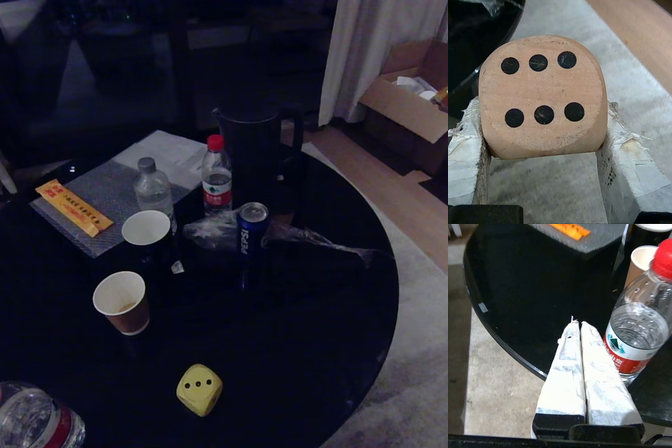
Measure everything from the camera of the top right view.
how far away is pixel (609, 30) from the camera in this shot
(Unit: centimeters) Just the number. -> 109.3
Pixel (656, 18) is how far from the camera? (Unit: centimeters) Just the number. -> 115.8
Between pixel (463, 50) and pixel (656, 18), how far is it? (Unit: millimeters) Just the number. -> 1063
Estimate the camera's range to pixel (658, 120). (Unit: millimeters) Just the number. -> 837
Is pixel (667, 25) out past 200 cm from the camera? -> nope
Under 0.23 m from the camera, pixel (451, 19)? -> nope
